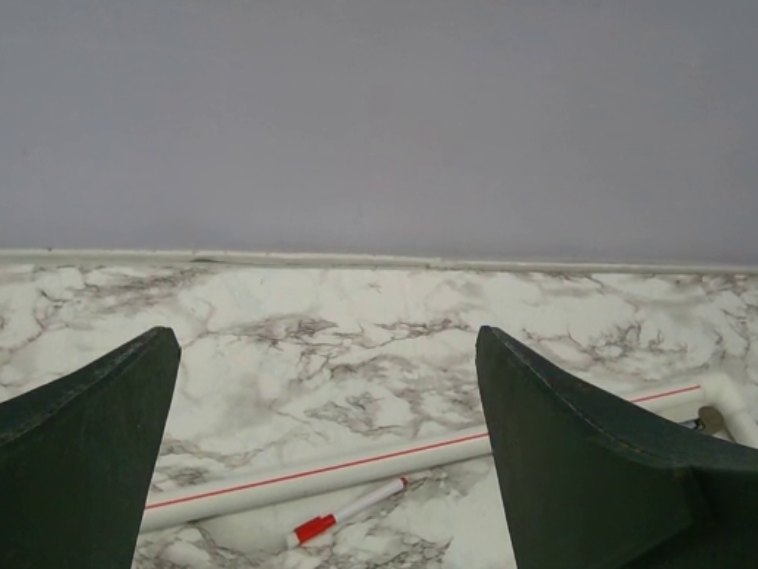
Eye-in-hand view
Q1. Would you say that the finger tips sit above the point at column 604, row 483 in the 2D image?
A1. yes

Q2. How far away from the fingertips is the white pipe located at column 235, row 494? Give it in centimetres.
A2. 36 cm

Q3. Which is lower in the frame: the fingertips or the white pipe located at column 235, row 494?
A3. the white pipe located at column 235, row 494

